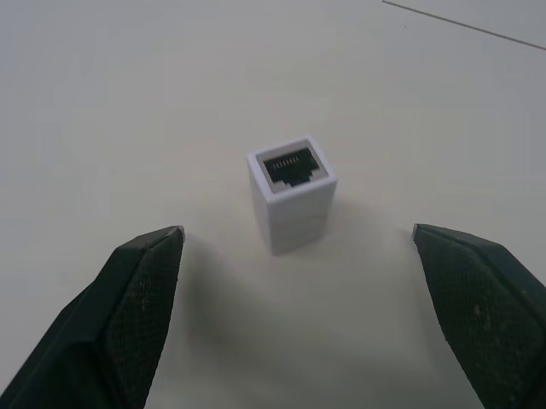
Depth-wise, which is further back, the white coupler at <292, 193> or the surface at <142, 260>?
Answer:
white coupler at <292, 193>
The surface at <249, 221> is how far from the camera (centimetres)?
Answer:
12.0
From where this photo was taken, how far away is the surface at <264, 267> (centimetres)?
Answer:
11.2
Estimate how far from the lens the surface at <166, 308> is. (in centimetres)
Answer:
8.4
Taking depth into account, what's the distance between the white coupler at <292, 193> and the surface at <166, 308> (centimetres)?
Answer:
4.3
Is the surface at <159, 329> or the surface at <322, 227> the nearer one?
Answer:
surface at <159, 329>
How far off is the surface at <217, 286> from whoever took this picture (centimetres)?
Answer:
10.8
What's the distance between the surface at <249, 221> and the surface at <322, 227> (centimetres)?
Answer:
2.7
